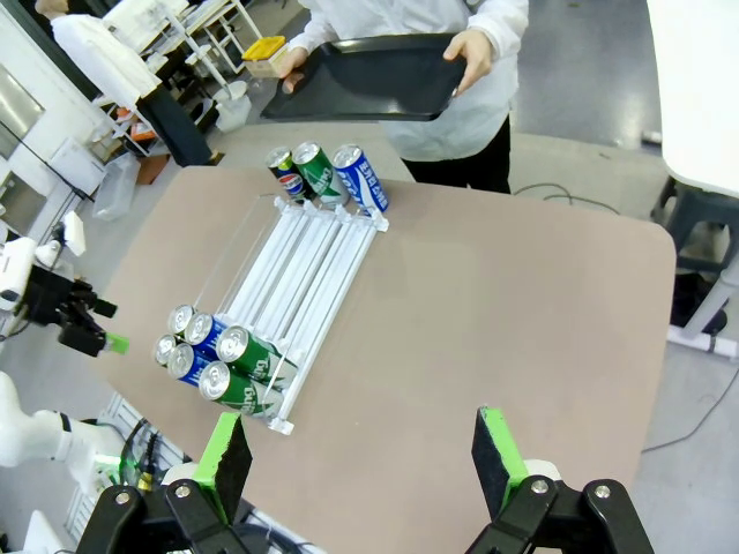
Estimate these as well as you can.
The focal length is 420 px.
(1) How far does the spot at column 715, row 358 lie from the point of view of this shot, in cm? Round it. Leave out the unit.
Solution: 111
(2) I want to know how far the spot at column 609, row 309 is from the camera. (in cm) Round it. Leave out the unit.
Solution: 50
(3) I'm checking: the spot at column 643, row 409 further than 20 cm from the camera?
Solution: yes
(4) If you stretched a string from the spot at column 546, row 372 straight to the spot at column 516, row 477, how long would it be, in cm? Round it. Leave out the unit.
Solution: 43
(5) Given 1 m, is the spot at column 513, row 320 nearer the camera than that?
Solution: yes
